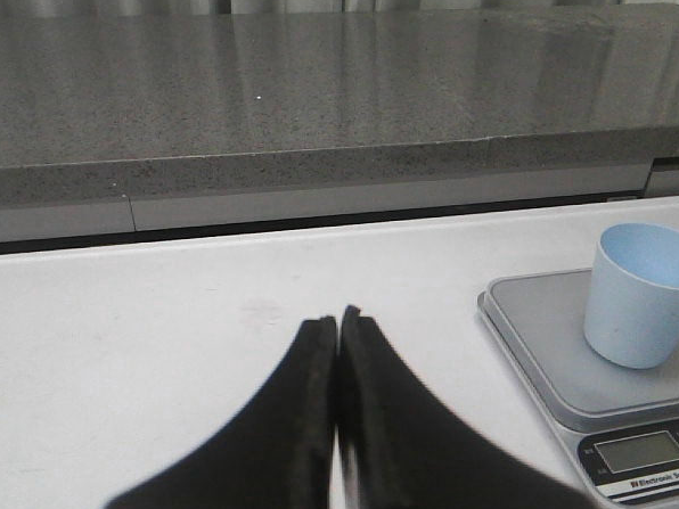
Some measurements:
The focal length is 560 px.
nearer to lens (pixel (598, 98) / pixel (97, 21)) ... Pixel (598, 98).
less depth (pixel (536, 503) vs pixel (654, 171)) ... Pixel (536, 503).
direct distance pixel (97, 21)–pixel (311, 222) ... 64.6 cm.
